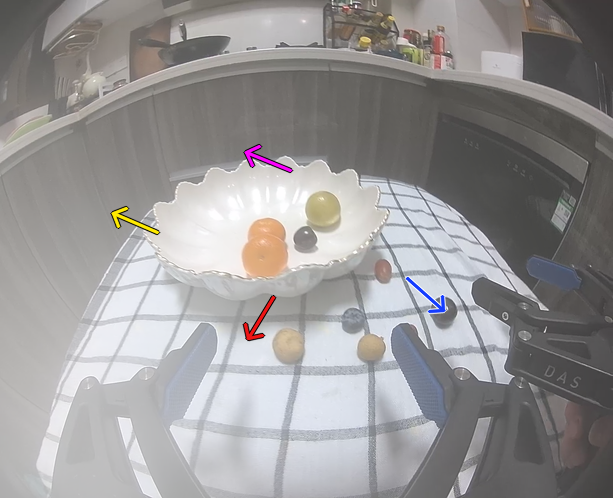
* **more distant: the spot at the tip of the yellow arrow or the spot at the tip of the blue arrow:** The spot at the tip of the yellow arrow
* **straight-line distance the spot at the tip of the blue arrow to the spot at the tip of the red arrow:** 18.2 cm
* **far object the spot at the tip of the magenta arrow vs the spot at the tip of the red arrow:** The spot at the tip of the magenta arrow
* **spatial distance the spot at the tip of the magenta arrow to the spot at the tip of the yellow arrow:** 66.1 cm
